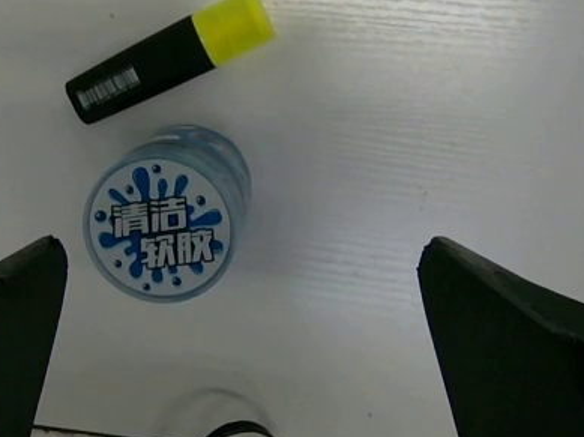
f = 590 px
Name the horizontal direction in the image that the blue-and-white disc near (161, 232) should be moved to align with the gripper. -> right
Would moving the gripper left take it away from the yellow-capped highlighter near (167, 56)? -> no
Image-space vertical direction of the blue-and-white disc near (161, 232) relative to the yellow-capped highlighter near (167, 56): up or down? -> down
